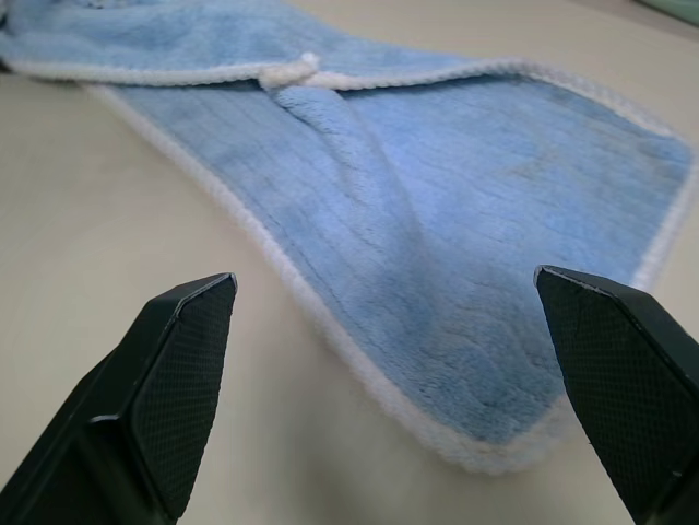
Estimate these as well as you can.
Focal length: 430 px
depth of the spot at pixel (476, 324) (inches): 6
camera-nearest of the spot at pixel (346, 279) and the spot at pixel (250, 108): spot at pixel (346, 279)
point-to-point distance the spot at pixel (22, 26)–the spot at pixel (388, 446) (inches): 13
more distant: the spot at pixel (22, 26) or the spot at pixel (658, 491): spot at pixel (22, 26)
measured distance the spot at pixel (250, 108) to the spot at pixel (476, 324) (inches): 7
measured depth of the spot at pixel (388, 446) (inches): 5
